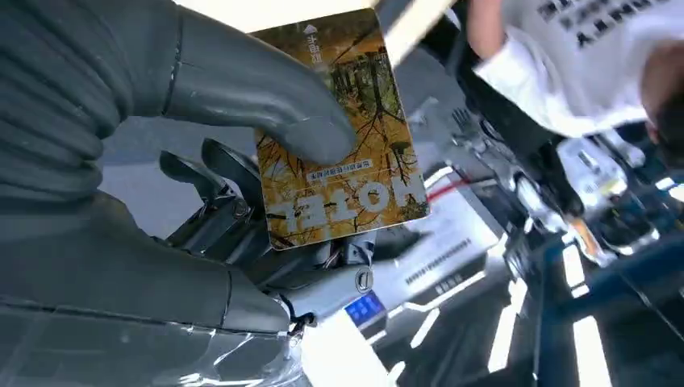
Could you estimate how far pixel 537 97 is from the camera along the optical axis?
70.5 centimetres

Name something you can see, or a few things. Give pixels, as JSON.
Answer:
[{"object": "hotel card", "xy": [377, 151]}]

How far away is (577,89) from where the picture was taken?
686 millimetres

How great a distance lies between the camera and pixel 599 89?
672 millimetres

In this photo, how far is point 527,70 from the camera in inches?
26.91

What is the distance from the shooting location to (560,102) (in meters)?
0.699
